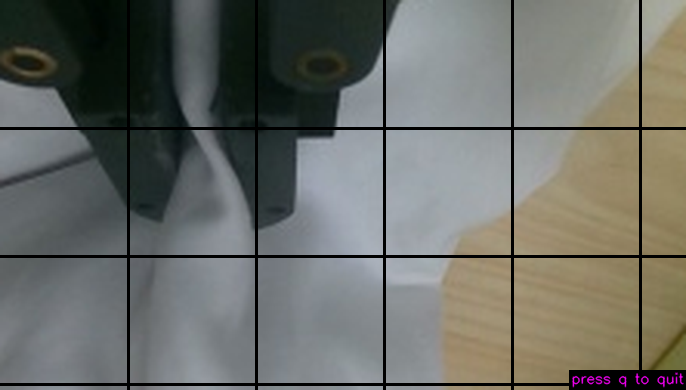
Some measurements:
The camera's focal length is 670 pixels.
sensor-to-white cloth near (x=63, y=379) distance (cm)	9
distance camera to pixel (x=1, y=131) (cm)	12
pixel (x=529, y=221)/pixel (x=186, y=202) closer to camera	pixel (x=186, y=202)
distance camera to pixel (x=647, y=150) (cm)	20
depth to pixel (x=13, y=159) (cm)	12
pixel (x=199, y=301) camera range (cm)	9
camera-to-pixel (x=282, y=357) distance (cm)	10
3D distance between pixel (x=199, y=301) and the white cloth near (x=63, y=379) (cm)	2
